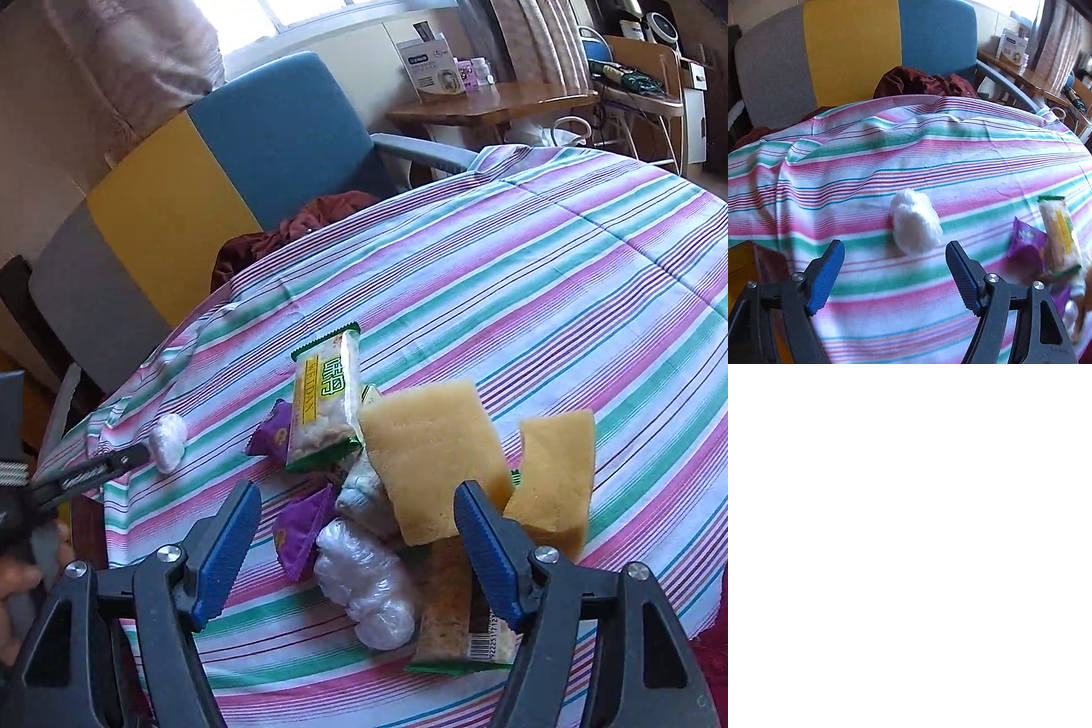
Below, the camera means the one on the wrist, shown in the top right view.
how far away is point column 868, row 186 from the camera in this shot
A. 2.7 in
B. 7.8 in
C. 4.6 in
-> B
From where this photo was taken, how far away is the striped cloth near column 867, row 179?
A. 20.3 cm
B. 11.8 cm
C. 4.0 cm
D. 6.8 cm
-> A
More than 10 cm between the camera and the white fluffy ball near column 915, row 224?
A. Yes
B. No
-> A
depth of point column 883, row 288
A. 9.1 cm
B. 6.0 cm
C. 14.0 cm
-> C
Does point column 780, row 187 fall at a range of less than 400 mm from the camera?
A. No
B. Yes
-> B
